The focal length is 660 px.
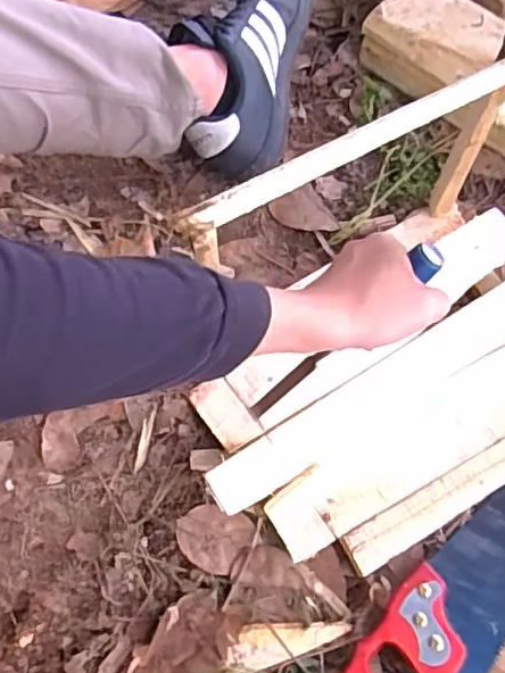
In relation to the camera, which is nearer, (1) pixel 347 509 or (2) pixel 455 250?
(1) pixel 347 509

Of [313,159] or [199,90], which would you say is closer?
[313,159]

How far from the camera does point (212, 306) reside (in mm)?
347

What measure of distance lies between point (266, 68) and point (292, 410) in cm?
35.4

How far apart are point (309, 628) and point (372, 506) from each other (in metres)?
0.11

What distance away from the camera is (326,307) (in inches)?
16.14

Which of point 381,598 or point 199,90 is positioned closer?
point 381,598

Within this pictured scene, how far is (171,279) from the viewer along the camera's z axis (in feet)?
1.12

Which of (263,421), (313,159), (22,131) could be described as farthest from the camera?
(263,421)

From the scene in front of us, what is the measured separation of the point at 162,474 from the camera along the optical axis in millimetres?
603

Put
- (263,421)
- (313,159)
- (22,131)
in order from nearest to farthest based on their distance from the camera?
(313,159) < (22,131) < (263,421)

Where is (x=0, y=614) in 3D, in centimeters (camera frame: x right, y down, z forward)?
(-20.8, 23.0, 56.1)

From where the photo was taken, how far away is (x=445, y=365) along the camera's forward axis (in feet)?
1.96

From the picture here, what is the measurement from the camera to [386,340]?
0.43 m

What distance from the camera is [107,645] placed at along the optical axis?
545 millimetres

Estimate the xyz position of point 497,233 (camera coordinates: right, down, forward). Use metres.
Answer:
(0.236, -0.099, 0.630)

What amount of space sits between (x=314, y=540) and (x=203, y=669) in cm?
13.3

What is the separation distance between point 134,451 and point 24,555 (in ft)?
0.41

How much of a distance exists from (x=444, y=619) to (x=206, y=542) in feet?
0.68

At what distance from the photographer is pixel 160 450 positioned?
1.997 feet

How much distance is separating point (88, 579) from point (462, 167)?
0.47 meters

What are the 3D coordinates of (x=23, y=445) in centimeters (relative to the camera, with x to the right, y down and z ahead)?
(-20.9, 9.9, 61.5)

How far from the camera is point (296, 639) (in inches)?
21.60
